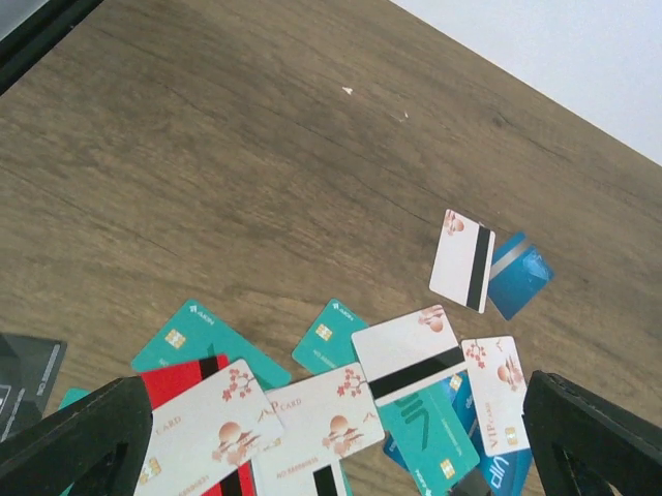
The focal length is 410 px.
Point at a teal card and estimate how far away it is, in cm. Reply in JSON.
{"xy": [325, 350], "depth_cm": 28.4}
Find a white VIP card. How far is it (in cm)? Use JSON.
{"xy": [462, 260], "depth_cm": 35.7}
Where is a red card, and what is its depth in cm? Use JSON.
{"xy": [167, 382], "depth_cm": 24.3}
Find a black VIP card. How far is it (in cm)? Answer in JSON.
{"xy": [31, 361], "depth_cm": 22.5}
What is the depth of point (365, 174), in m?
0.36
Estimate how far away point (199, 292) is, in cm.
27.0
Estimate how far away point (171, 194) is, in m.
0.29
